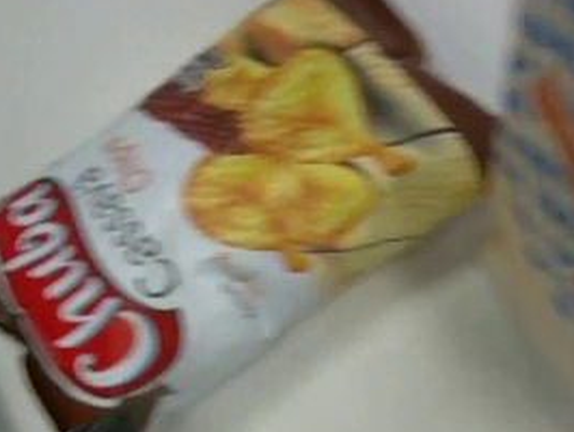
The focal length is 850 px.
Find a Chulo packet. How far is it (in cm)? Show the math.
Pixel: (305, 152)
Opposite edges: (28, 346), (420, 67)
Span in the image = sqrt((420 - 28)^2 + (346 - 67)^2) = 481 px
Physical span: about 22.7 cm
Distance = focal length * physical span / span in the image = 850 * 22.7 / 481 = 40.1 cm
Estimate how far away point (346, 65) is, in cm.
41.4
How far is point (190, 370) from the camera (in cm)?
38.7
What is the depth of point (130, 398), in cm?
37.6
